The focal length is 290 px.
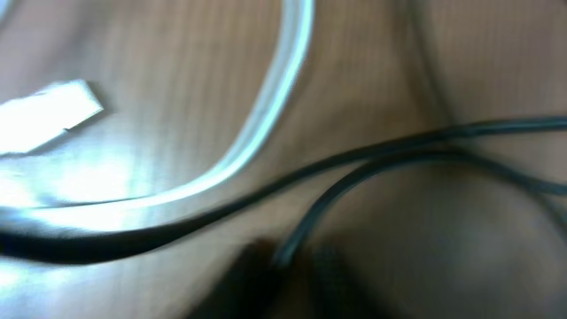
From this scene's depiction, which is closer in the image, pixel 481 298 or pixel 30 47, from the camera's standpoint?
pixel 30 47

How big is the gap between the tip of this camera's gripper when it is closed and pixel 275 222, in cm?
1.4

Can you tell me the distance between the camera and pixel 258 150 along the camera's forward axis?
0.10 meters

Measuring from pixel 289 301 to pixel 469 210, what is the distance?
80 mm

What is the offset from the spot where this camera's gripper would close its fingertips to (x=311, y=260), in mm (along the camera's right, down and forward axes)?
(10, 3, 8)

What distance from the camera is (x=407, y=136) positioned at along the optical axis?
0.369 feet

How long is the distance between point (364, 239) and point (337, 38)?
3.02 inches

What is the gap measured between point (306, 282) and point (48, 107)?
0.340 ft

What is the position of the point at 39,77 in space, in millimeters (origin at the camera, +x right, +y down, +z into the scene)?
(-79, -26, 91)

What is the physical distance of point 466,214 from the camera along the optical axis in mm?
116

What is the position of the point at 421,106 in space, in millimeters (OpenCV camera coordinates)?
(54, -21, 114)

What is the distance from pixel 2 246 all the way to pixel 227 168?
72mm

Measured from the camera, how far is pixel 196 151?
0.10 meters

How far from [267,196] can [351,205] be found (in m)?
0.03

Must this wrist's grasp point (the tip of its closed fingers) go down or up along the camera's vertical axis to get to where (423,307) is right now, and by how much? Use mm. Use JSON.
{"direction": "down", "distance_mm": 24}

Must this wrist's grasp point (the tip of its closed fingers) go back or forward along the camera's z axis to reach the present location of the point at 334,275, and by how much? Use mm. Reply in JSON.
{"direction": "back", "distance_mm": 22}

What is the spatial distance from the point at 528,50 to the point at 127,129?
16.5 centimetres

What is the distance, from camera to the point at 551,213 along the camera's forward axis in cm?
12.3

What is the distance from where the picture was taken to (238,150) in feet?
0.33

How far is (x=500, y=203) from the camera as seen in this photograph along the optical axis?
0.12 meters

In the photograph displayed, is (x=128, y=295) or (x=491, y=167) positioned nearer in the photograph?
(x=128, y=295)

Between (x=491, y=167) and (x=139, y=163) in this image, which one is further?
(x=491, y=167)

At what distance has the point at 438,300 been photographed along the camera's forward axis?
0.369 feet

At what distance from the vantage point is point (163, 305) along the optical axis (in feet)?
0.31

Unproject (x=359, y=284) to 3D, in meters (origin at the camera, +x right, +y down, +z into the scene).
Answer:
(0.018, 0.030, 0.068)
